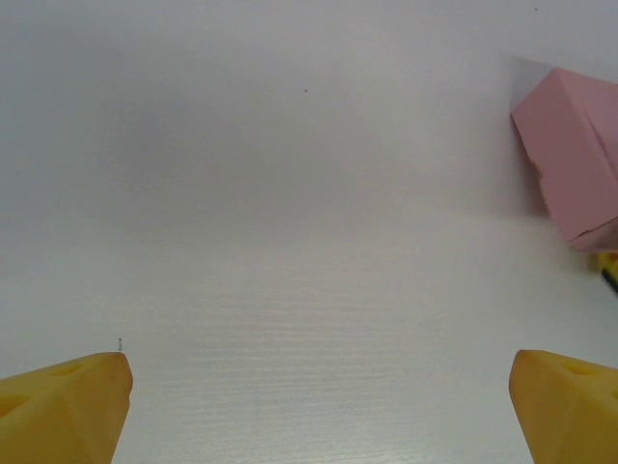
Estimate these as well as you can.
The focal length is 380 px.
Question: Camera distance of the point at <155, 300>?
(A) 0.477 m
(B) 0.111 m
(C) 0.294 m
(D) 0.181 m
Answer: D

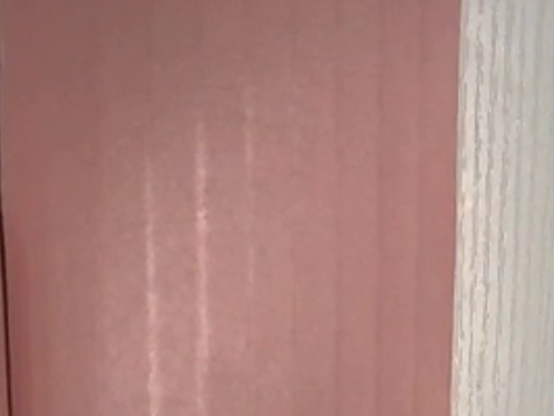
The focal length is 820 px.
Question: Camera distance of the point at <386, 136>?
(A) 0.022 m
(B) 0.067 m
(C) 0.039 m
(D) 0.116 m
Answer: B

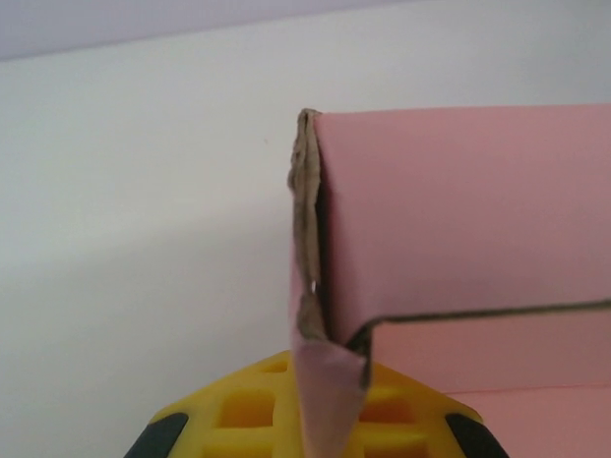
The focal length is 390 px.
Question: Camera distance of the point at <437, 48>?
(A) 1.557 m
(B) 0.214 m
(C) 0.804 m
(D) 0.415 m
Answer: D

